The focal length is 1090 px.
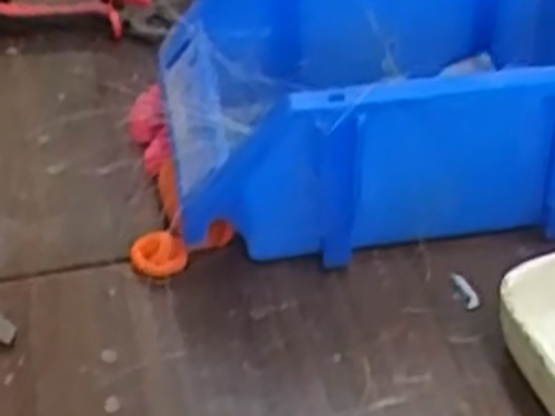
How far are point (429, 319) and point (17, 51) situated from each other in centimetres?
26.1

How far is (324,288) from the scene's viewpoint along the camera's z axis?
0.411 metres

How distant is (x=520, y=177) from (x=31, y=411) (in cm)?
19.9

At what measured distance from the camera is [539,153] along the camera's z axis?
1.336 ft

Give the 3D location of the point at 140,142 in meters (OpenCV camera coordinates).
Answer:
(-0.058, -0.028, 0.465)

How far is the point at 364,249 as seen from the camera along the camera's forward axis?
1.402ft

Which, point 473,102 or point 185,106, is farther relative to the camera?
point 185,106

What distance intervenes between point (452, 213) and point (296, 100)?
0.092 meters

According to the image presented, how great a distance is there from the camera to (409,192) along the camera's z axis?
1.353ft

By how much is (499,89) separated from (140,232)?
15.6cm

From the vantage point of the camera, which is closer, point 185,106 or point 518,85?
point 518,85

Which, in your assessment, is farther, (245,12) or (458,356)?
(245,12)

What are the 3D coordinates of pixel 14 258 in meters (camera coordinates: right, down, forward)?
(-0.102, 0.020, 0.432)

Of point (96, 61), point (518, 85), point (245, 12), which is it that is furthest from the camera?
point (96, 61)

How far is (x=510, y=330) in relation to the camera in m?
0.368

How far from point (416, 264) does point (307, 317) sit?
0.170 feet

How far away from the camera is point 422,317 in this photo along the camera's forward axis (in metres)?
0.403

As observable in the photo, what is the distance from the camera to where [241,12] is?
1.519 ft

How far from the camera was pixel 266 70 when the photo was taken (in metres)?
0.470

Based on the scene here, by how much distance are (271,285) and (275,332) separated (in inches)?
0.98

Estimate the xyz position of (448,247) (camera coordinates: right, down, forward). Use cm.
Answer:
(6.9, 1.6, 43.2)

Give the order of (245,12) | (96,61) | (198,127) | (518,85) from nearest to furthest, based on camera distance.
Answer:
1. (518,85)
2. (198,127)
3. (245,12)
4. (96,61)

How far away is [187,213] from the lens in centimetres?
42.1
